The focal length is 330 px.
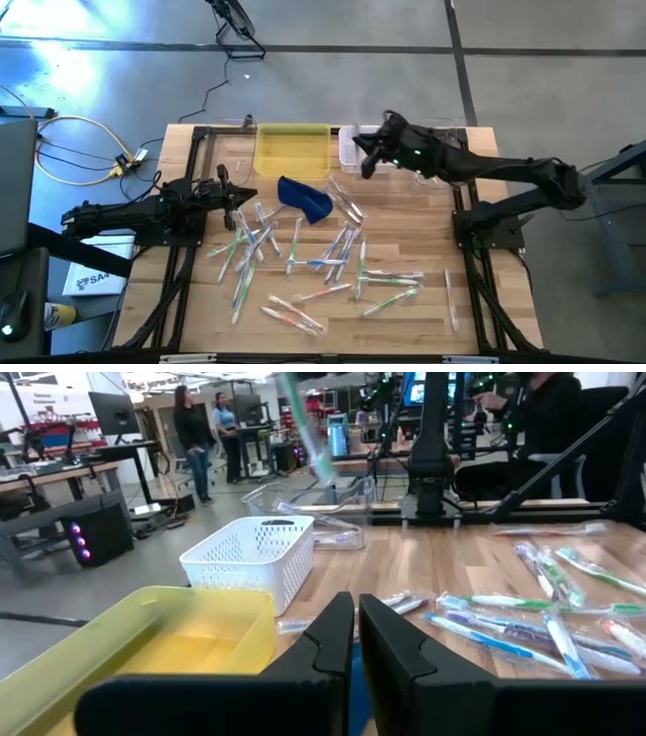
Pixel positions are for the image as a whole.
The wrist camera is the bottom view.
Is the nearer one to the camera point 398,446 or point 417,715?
point 417,715

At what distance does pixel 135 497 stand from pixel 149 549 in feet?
6.14

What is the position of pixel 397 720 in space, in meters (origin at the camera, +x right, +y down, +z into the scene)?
(0.015, 0.034, 0.068)

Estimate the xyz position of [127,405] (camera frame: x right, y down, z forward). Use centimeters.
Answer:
(-236.8, -181.9, 387.0)

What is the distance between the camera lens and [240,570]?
1.393 feet

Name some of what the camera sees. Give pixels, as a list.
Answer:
- clear bin (303,498)

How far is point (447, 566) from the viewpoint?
55.6 centimetres

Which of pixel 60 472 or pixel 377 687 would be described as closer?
pixel 377 687

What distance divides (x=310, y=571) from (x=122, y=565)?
354.9 centimetres

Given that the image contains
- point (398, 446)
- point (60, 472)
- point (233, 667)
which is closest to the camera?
point (233, 667)

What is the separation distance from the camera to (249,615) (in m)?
0.39

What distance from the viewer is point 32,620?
246.7 centimetres

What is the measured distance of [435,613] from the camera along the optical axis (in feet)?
1.40

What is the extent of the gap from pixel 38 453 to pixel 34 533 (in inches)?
33.47

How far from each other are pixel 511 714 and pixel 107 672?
43.1cm

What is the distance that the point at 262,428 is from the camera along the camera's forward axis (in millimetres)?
5523

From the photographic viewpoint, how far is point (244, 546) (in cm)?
62.7

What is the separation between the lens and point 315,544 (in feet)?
2.24
